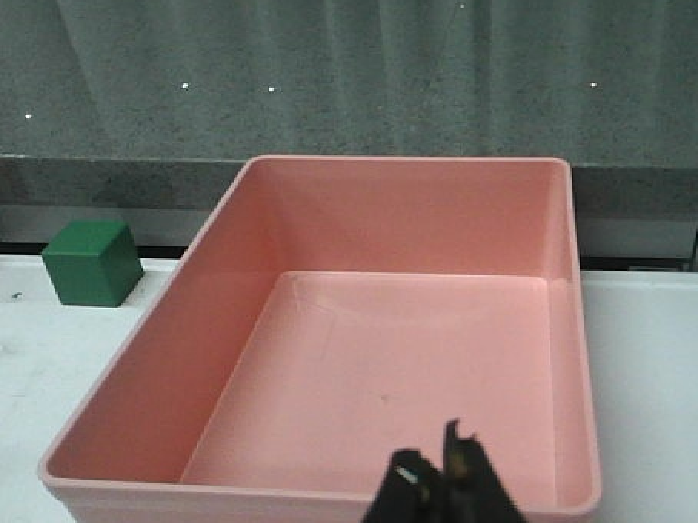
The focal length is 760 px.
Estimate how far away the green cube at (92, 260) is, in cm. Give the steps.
Actual span ≈ 6.7 cm
Edges: (92, 220), (92, 305)
Span in pixels = 305 − 220 = 85 px
Distance = focal length × actual span ÷ span in pixels = 760 × 6.7 ÷ 85 = 59.9 cm
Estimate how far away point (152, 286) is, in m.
0.614
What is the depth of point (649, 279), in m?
0.597
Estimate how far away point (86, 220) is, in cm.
64.7
